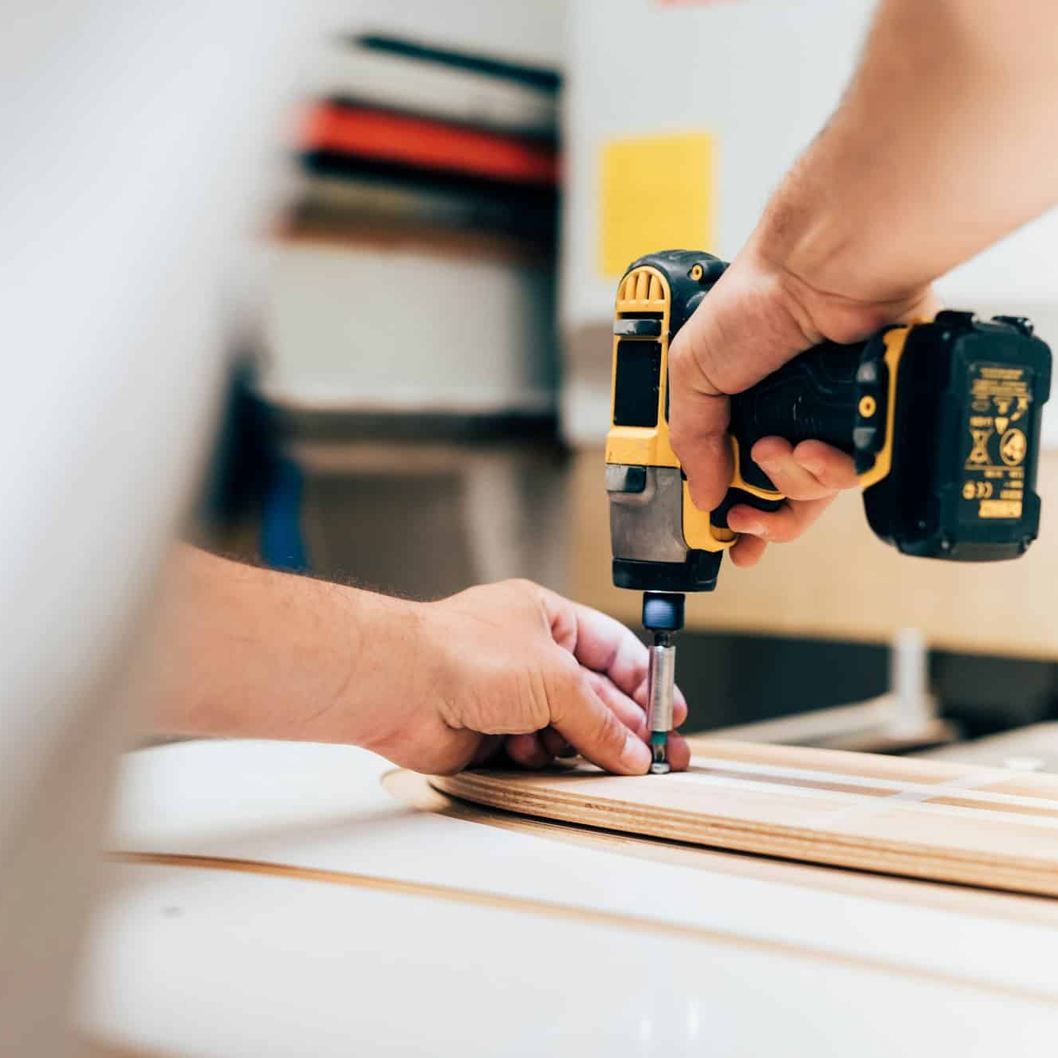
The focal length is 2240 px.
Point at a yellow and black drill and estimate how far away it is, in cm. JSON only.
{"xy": [843, 398], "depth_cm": 99.3}
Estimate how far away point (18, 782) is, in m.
0.56
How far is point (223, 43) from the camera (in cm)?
56.7
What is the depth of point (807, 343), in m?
1.01
